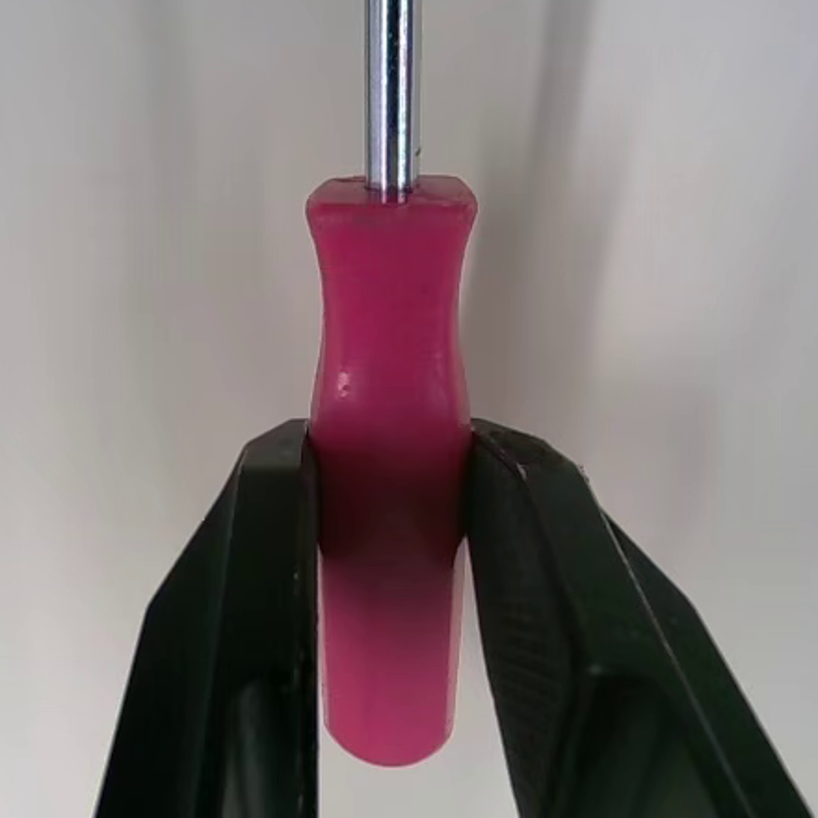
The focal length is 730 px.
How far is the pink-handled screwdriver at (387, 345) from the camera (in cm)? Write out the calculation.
Actual size ≈ 1.6 cm
Edges: (322, 345), (458, 345)
Apparent size = 458 − 322 = 136 px
Distance = focal length × actual size ÷ apparent size = 730 × 1.6 ÷ 136 = 8.6 cm
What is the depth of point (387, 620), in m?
0.094
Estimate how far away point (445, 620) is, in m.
0.097
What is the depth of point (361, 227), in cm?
8.0
